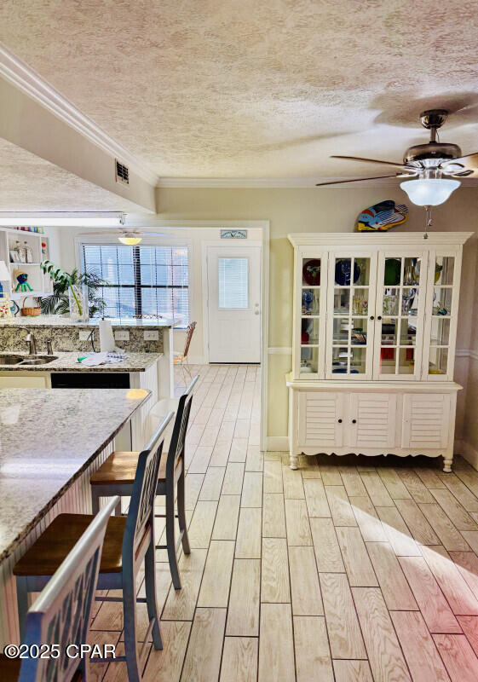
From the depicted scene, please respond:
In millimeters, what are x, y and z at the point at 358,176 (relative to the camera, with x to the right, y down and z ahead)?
(985, -1361, 3883)

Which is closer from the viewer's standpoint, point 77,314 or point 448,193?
point 448,193

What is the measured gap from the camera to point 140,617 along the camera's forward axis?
225cm

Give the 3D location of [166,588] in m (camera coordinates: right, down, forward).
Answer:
(-0.38, 1.29, 2.45)

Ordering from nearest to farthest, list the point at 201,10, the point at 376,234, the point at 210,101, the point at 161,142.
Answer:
1. the point at 201,10
2. the point at 210,101
3. the point at 161,142
4. the point at 376,234

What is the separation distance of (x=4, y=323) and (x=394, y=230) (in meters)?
3.50

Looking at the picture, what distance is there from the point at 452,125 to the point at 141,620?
2973 millimetres

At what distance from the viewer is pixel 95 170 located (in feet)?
8.71

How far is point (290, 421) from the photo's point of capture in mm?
4070

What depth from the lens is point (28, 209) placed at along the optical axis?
4031mm

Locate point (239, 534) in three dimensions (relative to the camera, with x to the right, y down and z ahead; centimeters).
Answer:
(0, 122, 296)

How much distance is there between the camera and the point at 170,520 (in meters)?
2.27

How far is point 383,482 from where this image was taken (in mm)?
3668

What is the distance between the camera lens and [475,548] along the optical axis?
9.15ft

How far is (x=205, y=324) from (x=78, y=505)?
5740 millimetres

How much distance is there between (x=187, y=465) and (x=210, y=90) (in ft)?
9.64

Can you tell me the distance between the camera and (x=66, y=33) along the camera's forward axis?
4.84 feet

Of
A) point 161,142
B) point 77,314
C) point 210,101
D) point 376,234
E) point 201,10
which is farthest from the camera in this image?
point 77,314

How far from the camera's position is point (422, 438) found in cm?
385

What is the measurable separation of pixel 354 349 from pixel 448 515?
4.70ft

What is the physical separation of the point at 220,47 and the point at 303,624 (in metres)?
2.43

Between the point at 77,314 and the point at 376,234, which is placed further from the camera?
the point at 77,314
